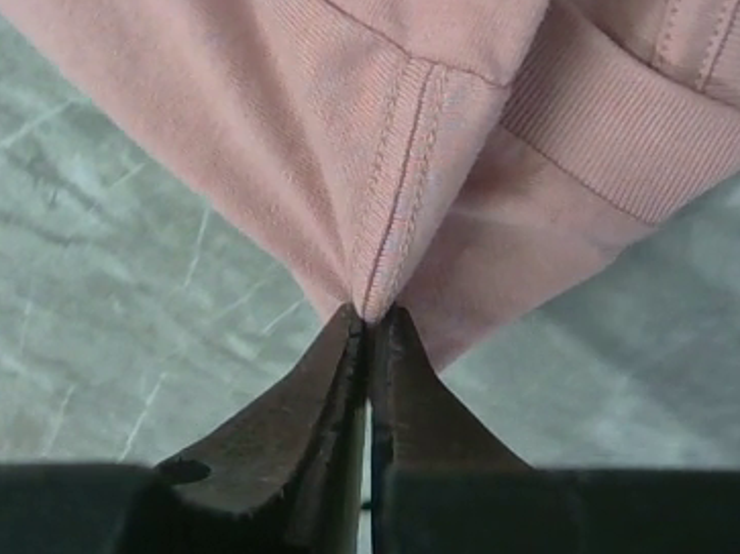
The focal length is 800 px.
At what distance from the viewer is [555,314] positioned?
175mm

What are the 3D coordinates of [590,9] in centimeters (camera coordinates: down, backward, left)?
(-4.7, -13.7, -3.9)

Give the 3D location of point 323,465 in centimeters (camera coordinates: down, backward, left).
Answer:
(1.8, -8.0, 0.5)

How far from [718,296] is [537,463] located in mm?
64

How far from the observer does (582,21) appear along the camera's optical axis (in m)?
0.136

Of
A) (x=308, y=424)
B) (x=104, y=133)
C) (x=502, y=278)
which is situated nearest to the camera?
(x=308, y=424)

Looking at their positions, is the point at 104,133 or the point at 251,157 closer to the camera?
the point at 251,157

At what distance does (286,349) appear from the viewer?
20.6 centimetres

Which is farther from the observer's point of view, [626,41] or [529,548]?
[626,41]

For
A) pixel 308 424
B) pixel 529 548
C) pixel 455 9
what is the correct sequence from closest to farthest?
pixel 529 548
pixel 308 424
pixel 455 9

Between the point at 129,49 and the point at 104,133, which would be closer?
the point at 129,49

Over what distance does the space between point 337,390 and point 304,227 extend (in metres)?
0.070

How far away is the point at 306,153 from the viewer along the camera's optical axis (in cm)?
15.9

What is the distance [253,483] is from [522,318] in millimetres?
114

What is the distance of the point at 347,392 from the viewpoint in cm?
10.3

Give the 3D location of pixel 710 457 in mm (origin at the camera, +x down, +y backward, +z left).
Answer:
(41, -181, -77)

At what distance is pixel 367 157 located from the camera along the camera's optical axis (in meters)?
0.147

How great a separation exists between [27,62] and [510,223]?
0.118m

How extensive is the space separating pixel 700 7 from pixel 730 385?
83 millimetres

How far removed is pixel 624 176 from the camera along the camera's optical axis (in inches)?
5.62

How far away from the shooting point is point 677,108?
0.438 feet

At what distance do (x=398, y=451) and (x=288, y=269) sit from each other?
10.1cm

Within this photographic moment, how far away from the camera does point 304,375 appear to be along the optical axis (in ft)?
0.355
